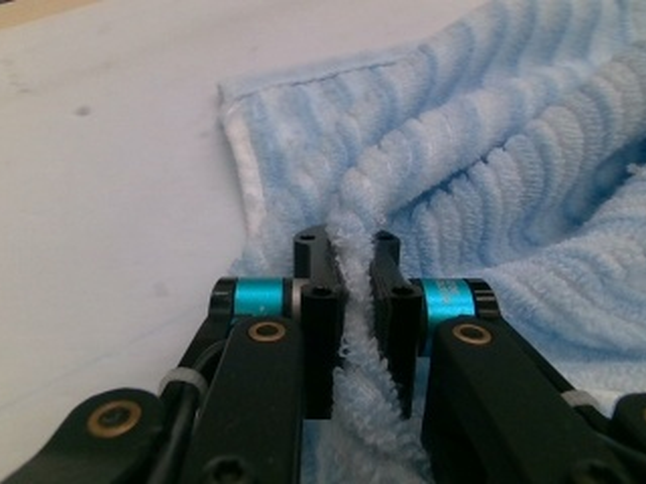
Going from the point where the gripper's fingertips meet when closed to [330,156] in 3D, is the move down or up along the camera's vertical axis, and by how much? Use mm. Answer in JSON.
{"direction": "up", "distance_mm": 36}

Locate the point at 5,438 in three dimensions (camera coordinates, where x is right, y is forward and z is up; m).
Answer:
(-0.084, 0.110, -0.052)

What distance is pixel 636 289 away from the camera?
0.10m

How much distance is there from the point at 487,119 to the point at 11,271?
0.16 m

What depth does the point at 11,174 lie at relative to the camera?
164mm

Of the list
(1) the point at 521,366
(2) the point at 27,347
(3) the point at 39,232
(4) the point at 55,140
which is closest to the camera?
(1) the point at 521,366

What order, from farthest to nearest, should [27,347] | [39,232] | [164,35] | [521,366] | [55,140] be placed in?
[164,35], [55,140], [39,232], [27,347], [521,366]

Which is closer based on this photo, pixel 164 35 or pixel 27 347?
pixel 27 347

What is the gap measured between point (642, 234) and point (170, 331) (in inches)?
4.95

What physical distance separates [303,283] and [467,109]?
0.290 ft

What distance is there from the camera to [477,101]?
145 mm

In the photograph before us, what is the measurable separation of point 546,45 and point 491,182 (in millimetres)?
94

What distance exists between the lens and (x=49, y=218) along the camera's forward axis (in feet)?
0.50

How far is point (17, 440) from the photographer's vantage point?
0.11 meters

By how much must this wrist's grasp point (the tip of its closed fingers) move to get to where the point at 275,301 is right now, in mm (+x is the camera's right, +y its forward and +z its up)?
(-13, -28, -4)

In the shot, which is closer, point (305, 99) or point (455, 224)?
point (455, 224)

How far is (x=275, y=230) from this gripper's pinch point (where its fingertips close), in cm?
2.5

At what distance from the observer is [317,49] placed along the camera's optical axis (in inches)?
8.33

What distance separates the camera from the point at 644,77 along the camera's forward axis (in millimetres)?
132

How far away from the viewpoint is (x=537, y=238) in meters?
0.14

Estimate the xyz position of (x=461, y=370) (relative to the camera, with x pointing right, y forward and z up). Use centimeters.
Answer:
(2.0, 6.5, -1.9)

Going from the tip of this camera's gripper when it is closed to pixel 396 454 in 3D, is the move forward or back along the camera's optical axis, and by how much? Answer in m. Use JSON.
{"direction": "back", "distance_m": 0.032}

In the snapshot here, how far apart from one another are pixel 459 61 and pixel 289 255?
107mm

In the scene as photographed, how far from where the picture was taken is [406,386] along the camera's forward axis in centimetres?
8.4

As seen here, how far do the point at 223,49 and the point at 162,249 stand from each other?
0.389 feet

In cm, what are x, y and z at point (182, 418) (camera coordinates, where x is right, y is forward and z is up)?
(-2.0, 6.0, -2.5)

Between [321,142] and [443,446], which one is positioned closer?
[443,446]
